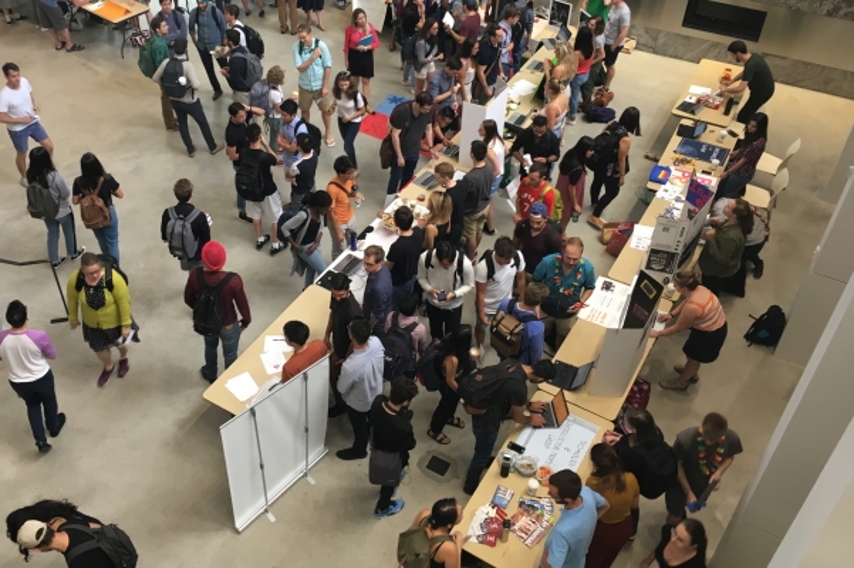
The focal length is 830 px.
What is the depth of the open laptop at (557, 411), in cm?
612.9
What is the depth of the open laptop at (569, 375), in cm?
638.3
